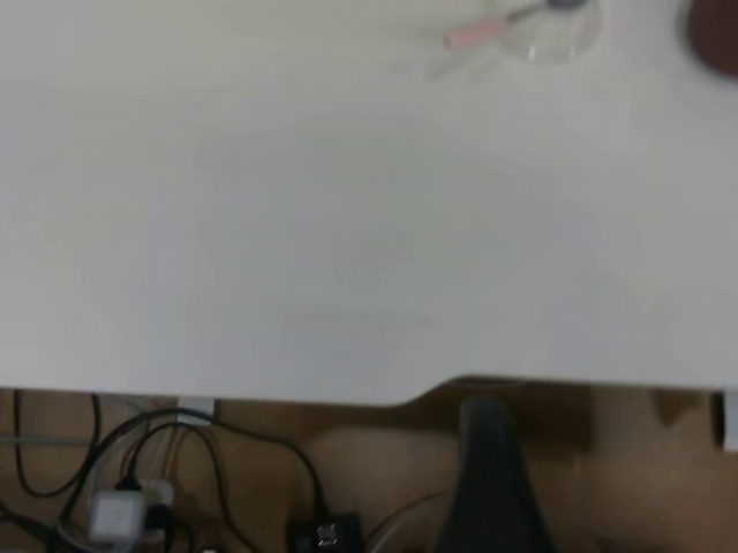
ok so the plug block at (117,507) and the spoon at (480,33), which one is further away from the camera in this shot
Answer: plug block
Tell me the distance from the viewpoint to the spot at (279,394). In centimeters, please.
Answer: 47.4
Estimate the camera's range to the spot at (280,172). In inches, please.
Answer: 19.8
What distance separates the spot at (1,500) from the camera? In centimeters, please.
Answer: 121.9
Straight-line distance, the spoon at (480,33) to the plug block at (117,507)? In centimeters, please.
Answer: 98.8
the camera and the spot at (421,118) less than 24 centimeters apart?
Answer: No.
